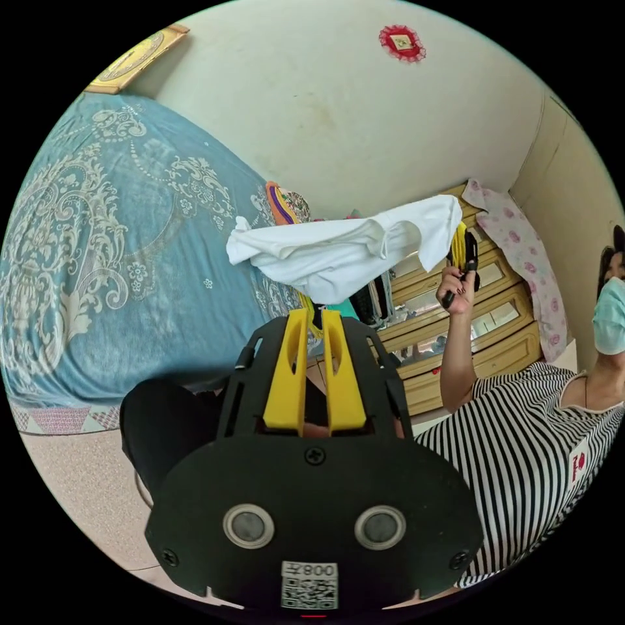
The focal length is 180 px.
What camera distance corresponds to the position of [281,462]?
4.4 cm
